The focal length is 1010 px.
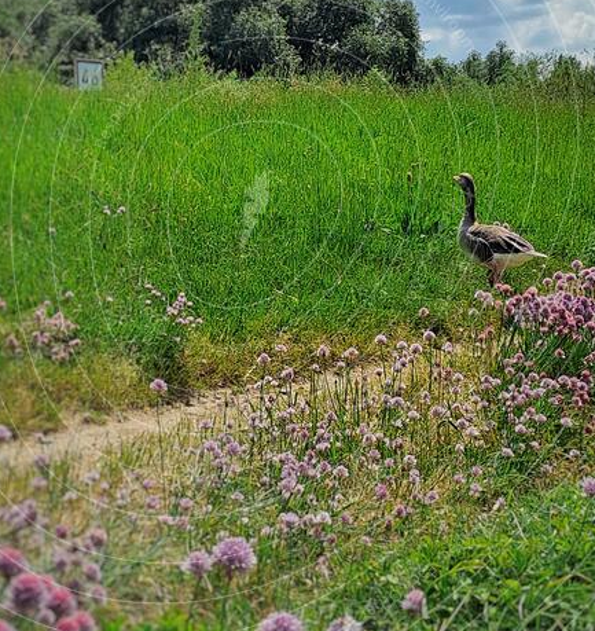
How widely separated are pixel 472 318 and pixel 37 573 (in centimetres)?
285

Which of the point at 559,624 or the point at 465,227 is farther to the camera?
the point at 465,227

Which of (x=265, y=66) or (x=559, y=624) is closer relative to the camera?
(x=559, y=624)

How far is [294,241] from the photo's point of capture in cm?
568

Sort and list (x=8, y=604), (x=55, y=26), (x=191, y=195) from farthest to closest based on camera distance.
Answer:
(x=191, y=195) > (x=55, y=26) > (x=8, y=604)

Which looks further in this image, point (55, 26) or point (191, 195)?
point (191, 195)

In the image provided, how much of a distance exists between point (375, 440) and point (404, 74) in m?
1.98

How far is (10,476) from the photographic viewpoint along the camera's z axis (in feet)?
12.9

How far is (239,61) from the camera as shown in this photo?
5.14 metres

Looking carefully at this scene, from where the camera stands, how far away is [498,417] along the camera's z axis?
4902 millimetres

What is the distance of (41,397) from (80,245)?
0.84 metres

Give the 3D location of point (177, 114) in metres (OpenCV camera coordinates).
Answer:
(-0.63, -1.06, 5.26)

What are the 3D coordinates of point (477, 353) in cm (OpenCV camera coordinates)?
(94, 20, 534)

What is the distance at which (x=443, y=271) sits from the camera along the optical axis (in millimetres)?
5697

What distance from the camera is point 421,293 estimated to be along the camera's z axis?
570 centimetres

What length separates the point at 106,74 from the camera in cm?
491

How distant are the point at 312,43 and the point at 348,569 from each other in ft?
8.80

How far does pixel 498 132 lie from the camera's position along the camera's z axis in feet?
18.9

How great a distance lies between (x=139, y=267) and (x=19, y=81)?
46.2 inches

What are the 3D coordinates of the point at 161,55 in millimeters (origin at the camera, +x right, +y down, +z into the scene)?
(-684, -1307, 4995)

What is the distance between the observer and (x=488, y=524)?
14.0 feet

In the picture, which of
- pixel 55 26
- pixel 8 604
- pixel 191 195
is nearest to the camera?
pixel 8 604

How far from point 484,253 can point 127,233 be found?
192cm
